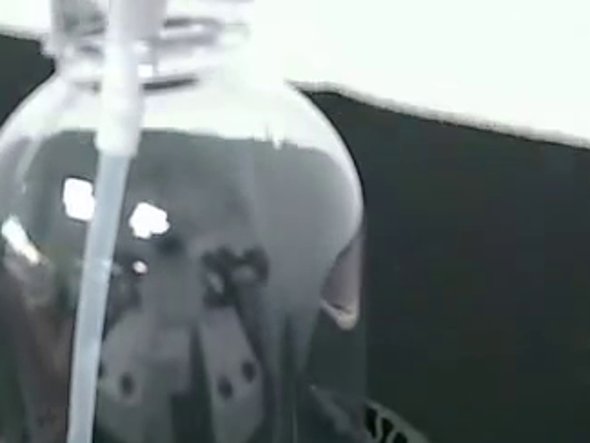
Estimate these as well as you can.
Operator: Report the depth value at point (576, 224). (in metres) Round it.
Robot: 0.26 metres
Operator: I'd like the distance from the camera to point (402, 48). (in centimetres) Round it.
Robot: 34 centimetres
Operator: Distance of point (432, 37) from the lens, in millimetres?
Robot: 336 millimetres
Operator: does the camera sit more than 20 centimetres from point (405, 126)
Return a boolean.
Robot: true
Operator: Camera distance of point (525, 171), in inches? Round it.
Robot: 11 inches
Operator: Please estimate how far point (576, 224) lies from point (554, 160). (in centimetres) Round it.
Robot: 4 centimetres
